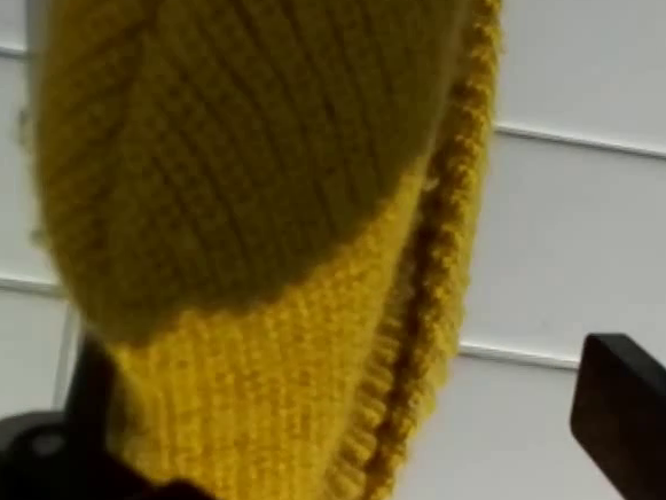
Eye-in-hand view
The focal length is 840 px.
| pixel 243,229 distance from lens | 120 mm |
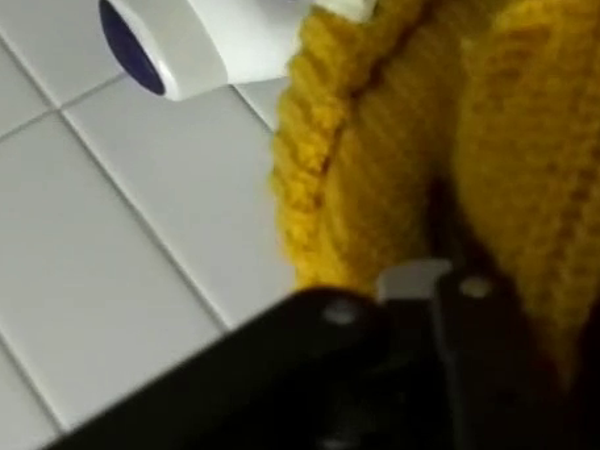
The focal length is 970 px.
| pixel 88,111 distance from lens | 450 mm |
